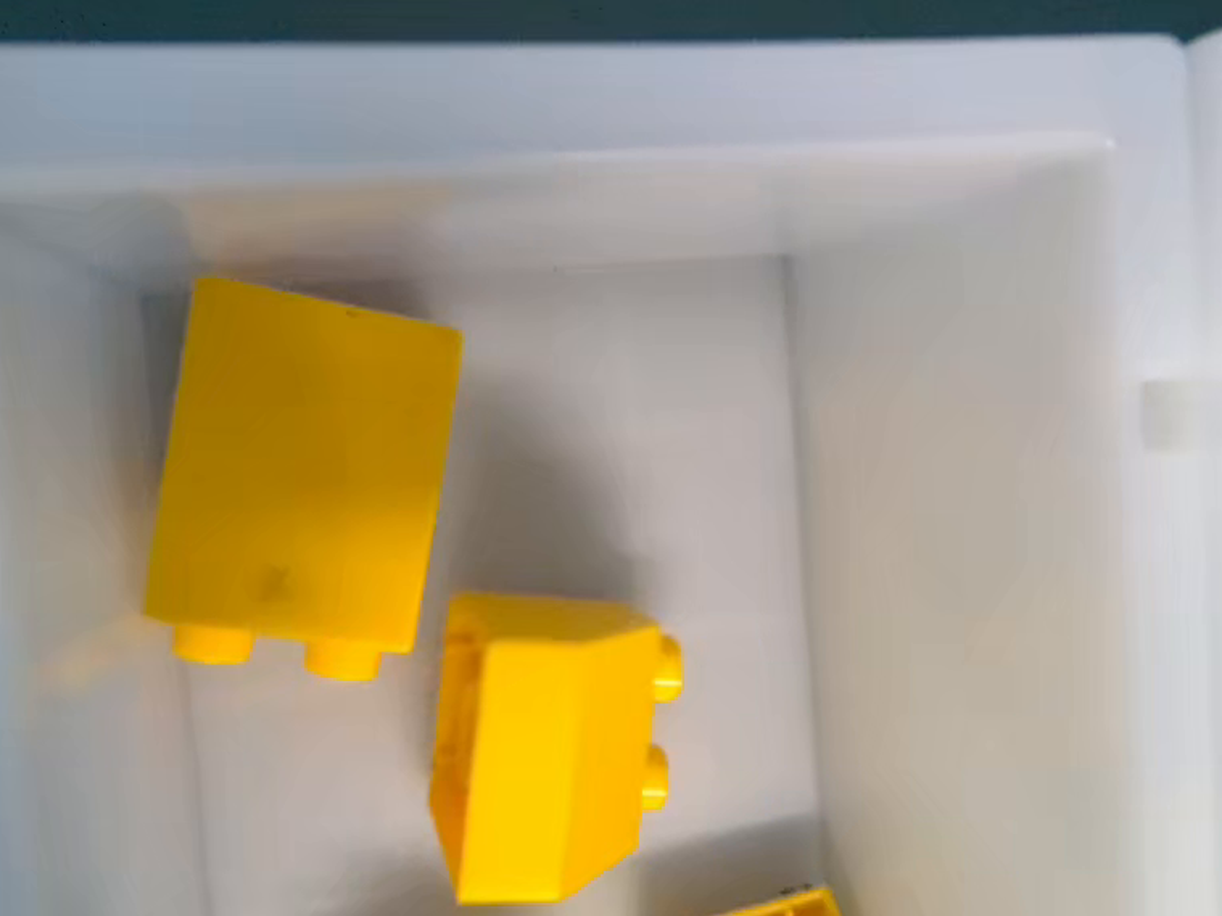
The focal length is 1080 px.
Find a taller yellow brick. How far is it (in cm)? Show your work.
Pixel: (306, 453)
Opposite edges: (163, 462), (437, 510)
Apparent span = √((437 - 163)² + (510 - 462)²) = 278 px
True span ≈ 3.2 cm
Distance from the camera = focal length · true span / apparent span = 1080 · 3.2 / 278 = 12.4 cm
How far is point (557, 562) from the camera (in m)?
0.167
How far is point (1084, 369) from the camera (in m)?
0.107
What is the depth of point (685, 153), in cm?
9.6
